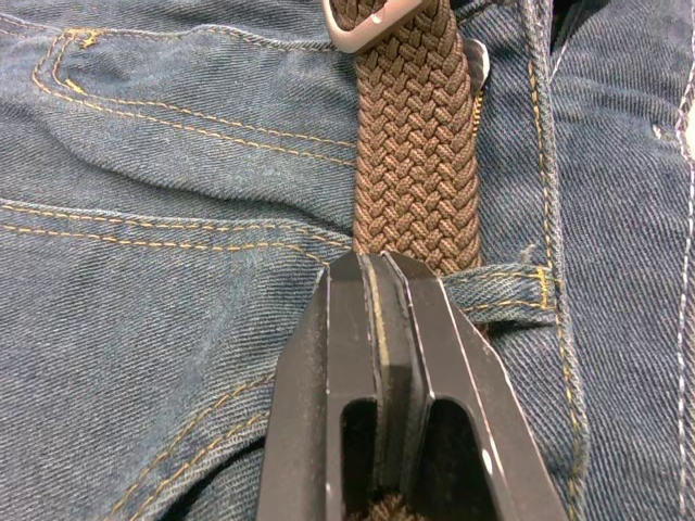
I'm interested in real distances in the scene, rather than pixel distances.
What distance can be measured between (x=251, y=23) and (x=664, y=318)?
14.5 centimetres

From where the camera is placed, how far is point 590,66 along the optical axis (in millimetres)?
120

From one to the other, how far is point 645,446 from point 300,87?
118 millimetres

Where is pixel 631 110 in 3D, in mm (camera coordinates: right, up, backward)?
(75, 39, -112)

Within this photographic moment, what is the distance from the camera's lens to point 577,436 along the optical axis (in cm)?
7.2

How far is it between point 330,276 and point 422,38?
0.07 meters

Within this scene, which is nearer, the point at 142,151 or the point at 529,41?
the point at 529,41

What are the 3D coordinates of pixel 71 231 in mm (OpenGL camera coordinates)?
(-76, 7, -118)

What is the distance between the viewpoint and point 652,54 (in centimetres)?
11.9

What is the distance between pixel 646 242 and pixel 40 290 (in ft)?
0.49

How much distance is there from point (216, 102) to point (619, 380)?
0.414ft

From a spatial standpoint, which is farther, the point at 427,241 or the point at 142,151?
the point at 142,151

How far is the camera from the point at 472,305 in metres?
0.08

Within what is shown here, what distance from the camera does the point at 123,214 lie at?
0.387ft

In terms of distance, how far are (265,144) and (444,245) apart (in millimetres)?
59

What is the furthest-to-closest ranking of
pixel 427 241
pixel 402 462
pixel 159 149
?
pixel 159 149
pixel 427 241
pixel 402 462

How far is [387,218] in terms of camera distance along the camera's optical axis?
0.10 m

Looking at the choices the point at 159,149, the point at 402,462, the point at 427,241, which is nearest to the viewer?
the point at 402,462

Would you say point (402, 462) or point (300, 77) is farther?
point (300, 77)

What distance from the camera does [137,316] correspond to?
10.6cm

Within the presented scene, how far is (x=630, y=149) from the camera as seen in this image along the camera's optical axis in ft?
0.35

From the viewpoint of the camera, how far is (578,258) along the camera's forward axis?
9.7 centimetres

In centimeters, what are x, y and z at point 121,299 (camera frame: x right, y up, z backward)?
(-5.7, -1.0, -10.8)
